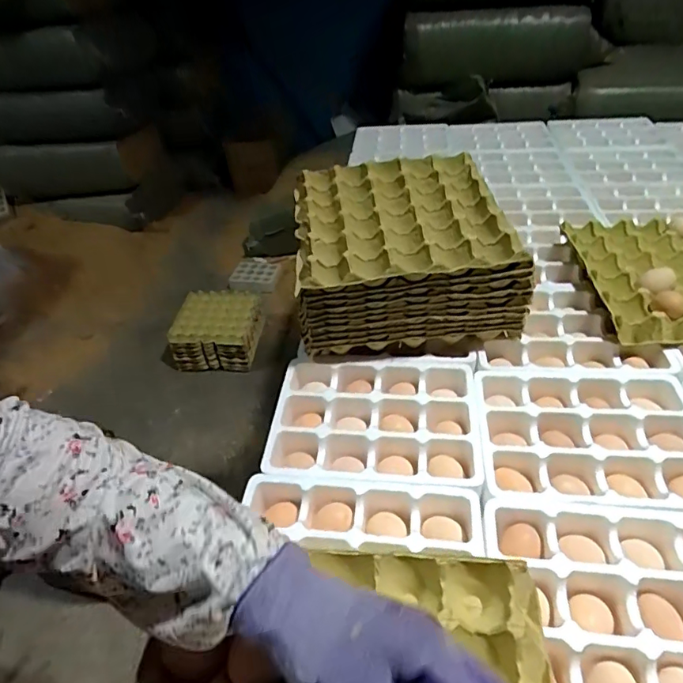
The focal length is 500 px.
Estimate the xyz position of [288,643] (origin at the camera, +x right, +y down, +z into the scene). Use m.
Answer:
(-0.027, 0.152, 0.253)

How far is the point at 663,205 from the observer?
3.146ft

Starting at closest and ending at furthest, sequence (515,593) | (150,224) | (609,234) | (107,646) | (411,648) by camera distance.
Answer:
(411,648)
(515,593)
(609,234)
(107,646)
(150,224)

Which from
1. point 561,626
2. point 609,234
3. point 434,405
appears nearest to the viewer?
point 561,626

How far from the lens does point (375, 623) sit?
253mm

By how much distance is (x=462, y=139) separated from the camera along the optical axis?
128.6 centimetres

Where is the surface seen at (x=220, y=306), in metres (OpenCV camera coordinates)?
(-0.463, -0.135, 1.929)

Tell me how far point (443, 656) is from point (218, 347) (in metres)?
1.674

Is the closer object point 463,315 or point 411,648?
point 411,648

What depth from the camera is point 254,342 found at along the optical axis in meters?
1.856

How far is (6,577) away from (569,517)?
1.419m

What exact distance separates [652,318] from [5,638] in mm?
1568

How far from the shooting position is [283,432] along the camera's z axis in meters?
0.600

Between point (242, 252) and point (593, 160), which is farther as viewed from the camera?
point (242, 252)

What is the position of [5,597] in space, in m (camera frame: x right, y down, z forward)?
(-0.856, 0.651, 1.280)

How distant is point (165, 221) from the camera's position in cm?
246.7

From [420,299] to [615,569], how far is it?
1.123ft

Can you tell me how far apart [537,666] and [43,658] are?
138.5 centimetres

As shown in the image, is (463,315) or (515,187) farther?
(515,187)

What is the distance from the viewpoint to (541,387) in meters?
0.645

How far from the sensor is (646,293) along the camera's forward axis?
0.685 meters

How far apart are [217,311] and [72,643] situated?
111.7 centimetres

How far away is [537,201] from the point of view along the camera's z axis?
1010mm
